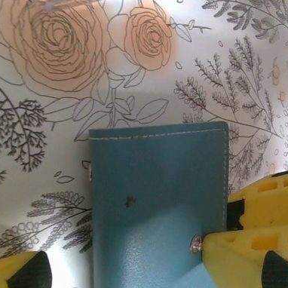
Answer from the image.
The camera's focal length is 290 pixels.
> Given the point at [232, 90] and the card holder at [150, 224], return the one farther from the camera.
The point at [232, 90]
> the depth at the point at [129, 204] (meters)?
0.102 m
> How far away does the point at [120, 233] sit from the point where this was shot (meters)?
0.101 m
